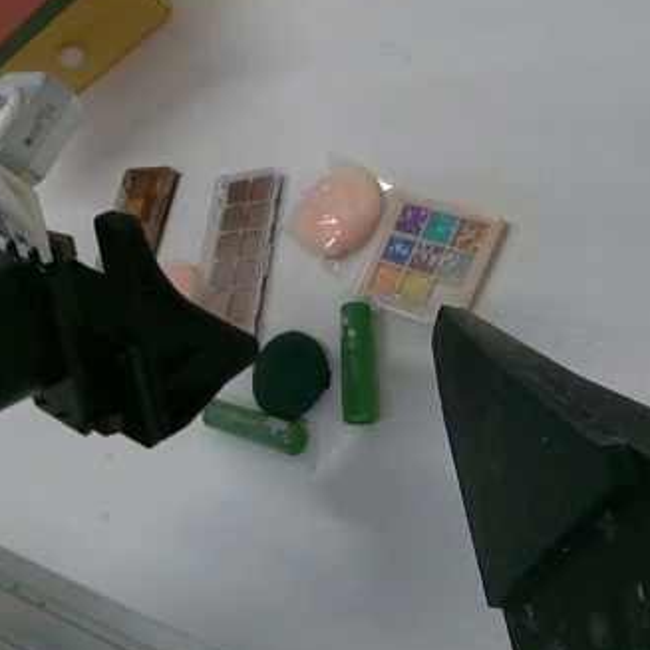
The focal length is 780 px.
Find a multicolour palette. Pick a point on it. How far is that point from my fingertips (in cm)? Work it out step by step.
Where the fingertips would meet: pixel (208, 325), depth ≈ 14.9 cm
Multicolour palette: pixel (434, 249), depth ≈ 44.0 cm
Ahead = object depth - fingertip depth = 44.0 - 14.9 = 29.1 cm
Right of the fingertips ≈ 11.6 cm
Down from the fingertips ≈ -0.5 cm
Total distance = √(ahead² + right² + down²) = √(29.1² + 11.6² + (-0.5)²) = 31.3 cm
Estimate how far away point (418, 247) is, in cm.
44.6
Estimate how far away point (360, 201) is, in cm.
47.8
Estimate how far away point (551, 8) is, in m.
0.462
